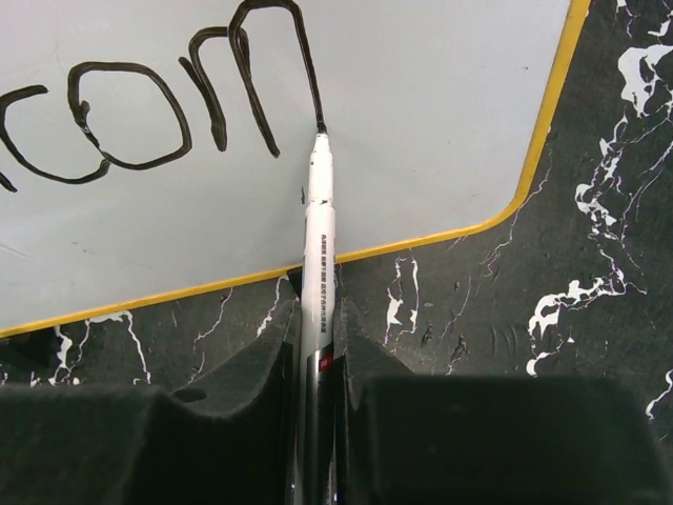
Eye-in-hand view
Question: Tell me the distance from the viewpoint to the spot at pixel 433,337. Measure in centimeters. Leave out the unit.
Answer: 26.9

Question: Depth of the spot at pixel 241,364 from the viewer (centimeters)? Leave out the unit.
Answer: 9.3

Question: I'm trying to tell which is farther from the camera, the spot at pixel 469,479 or the spot at pixel 101,279.
Answer: spot at pixel 101,279

Question: Can you tell me which is farther away, the spot at pixel 134,182 or the spot at pixel 463,35?
Answer: spot at pixel 134,182

Question: What's the length of the vector from the spot at pixel 134,182 to the spot at pixel 101,279 (centimeters)? Leave out the unit.
Answer: 7.0

